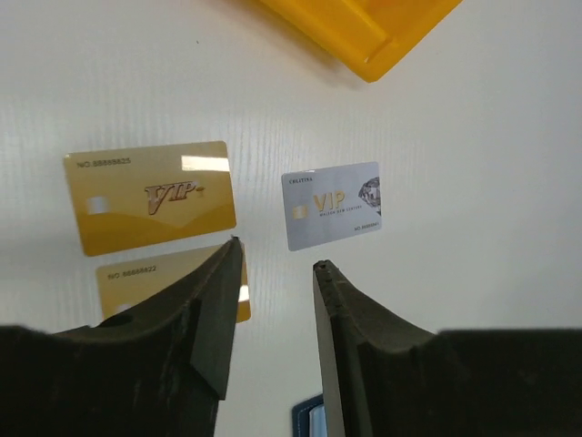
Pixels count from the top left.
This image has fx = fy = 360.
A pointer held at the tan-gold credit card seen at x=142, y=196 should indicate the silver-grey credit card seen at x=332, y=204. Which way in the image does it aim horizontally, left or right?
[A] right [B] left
[A] right
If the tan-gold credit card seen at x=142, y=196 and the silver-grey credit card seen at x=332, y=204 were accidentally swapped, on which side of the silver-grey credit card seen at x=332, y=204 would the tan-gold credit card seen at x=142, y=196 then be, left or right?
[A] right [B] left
[A] right
